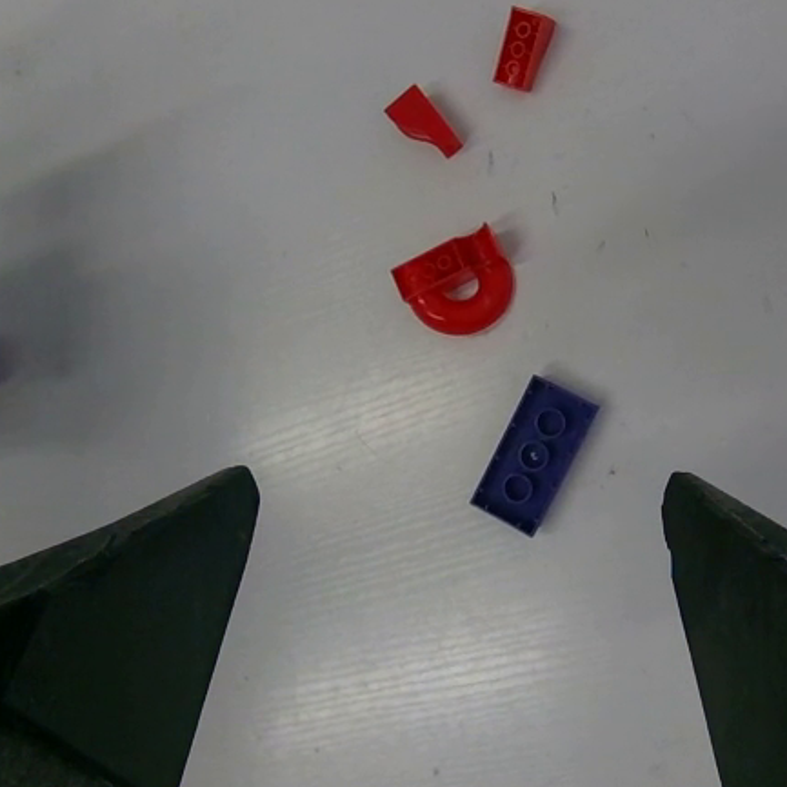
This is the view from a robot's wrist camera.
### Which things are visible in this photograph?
Red plastic toy pieces, a dark blue rectangular plastic piece, dark gripper fingers and a pale surface are visible.

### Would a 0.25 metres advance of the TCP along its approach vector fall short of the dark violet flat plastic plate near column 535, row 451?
no

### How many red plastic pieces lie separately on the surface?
Three red pieces.

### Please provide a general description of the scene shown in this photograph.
Several red plastic pieces and a dark blue rectangular plastic piece lie spread out on a pale, slightly marked surface. Two dark gripper fingers extend into view from the lower left and lower right. Soft shadows and reflections of light are visible on the surface.

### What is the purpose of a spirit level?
A spirit level is used to check whether a surface is perfectly horizontal or vertical.

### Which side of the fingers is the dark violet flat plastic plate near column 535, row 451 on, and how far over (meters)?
right by 0.028

